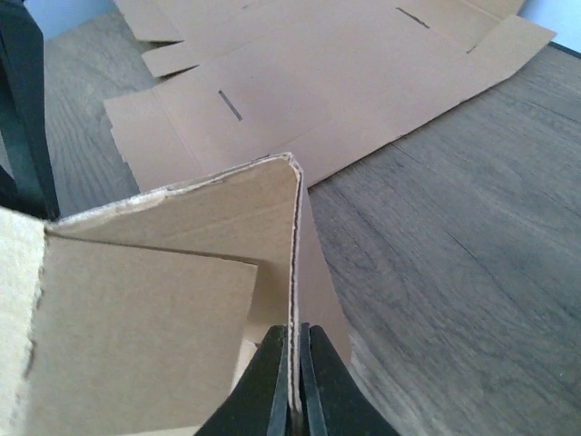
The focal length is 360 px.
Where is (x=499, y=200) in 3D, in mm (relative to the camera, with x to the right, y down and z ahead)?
(177, -15, 295)

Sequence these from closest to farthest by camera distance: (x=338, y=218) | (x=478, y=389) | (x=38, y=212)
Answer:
1. (x=38, y=212)
2. (x=478, y=389)
3. (x=338, y=218)

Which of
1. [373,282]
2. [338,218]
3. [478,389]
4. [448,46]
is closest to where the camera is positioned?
[478,389]

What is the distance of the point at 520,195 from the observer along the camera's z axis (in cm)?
29.4

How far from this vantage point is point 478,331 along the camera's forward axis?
24.4 centimetres

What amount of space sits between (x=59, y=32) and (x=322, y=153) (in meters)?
0.530

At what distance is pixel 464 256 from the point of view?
0.898ft

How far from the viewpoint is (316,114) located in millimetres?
370

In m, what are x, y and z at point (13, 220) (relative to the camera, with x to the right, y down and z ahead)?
(-0.100, 0.001, 0.128)

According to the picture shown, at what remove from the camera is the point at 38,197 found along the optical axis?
0.421 ft

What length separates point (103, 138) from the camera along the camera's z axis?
39.5 centimetres

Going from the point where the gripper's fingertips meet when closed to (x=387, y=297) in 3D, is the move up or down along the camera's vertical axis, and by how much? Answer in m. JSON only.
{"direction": "down", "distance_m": 0.025}

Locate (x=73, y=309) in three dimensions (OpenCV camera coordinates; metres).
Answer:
(-0.074, 0.031, 0.121)

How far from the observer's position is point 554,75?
36.0cm

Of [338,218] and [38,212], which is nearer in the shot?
[38,212]

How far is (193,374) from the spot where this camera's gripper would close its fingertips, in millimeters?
54

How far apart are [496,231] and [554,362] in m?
0.099

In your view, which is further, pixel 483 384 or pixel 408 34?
pixel 408 34

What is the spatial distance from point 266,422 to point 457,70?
419 mm

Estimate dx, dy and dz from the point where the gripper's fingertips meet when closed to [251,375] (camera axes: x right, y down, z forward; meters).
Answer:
(-0.009, -0.005, -0.029)

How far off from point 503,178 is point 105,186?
0.376 meters

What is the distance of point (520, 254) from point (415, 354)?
0.377ft

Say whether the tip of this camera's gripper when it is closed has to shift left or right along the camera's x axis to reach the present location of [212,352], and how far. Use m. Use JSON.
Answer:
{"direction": "left", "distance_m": 0.030}

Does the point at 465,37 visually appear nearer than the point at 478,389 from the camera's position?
No

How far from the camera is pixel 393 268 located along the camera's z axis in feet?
0.906

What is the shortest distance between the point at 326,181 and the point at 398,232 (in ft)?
0.262

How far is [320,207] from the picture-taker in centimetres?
31.3
